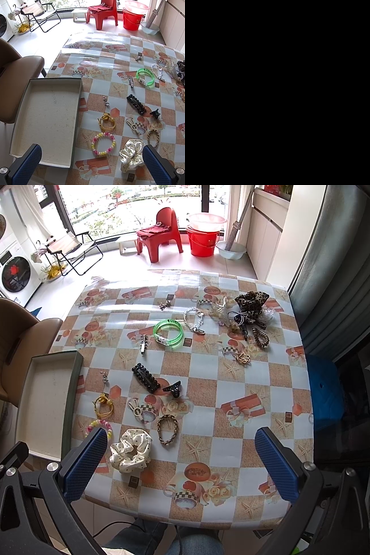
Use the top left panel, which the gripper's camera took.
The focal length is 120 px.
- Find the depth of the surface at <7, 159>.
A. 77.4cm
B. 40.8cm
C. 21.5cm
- A
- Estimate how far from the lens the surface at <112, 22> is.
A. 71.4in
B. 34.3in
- A
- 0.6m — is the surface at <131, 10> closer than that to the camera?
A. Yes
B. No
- B
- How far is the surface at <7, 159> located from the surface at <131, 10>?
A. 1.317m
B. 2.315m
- B
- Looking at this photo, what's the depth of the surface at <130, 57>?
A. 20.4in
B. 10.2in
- A
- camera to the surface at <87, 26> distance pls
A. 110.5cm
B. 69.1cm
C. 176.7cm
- C
